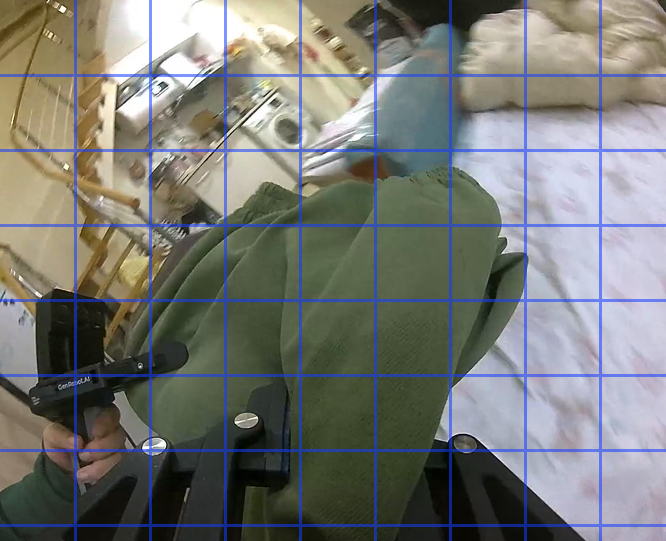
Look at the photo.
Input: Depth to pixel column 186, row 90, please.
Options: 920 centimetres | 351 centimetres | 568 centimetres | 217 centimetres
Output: 217 centimetres
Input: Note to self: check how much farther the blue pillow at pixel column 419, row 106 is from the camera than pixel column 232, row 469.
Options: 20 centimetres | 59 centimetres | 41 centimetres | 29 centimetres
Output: 41 centimetres
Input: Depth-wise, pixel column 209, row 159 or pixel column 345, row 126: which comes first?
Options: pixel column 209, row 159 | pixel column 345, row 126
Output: pixel column 345, row 126
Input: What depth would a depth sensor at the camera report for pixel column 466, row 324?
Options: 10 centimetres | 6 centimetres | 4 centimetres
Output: 10 centimetres
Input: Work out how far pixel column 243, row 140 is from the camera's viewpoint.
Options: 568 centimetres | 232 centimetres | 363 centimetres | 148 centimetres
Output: 232 centimetres
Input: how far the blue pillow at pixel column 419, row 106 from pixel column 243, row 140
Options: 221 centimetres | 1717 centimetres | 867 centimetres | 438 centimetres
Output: 221 centimetres
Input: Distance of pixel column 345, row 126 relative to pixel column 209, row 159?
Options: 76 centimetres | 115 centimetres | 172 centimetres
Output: 172 centimetres
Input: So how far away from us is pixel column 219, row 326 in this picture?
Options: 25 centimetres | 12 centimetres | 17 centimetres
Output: 17 centimetres
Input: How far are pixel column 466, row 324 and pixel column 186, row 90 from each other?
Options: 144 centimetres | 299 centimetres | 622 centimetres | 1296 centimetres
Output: 299 centimetres
